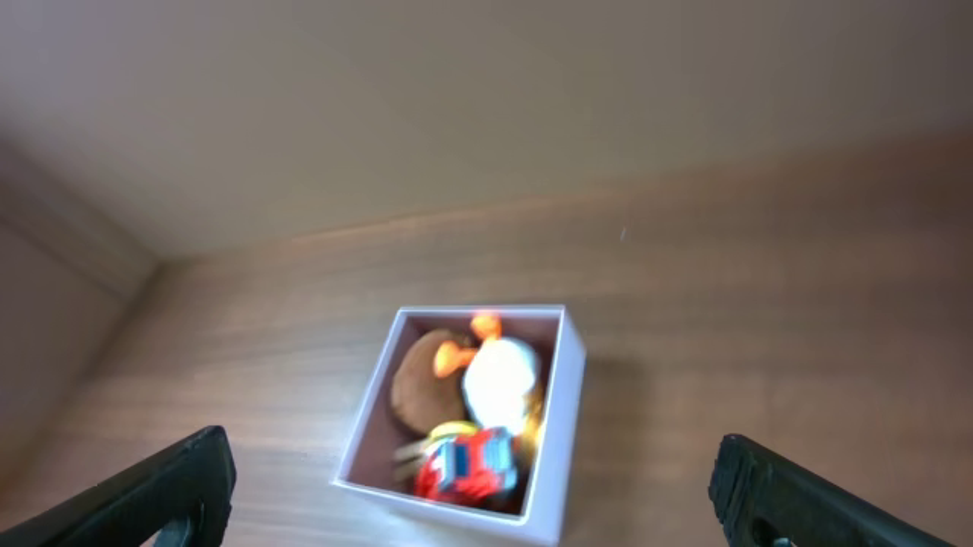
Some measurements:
What advance is still needed to bring the fingertips level with the brown plush (cm)?
Answer: 31.7
What distance is the container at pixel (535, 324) from the camera at (cm)?
Answer: 49.2
side-to-side offset of the container from fingertips
Use cm.
Answer: right by 5.1
What's the sideways correction so the jaws line up with the brown plush (cm)?
Answer: left by 5.5
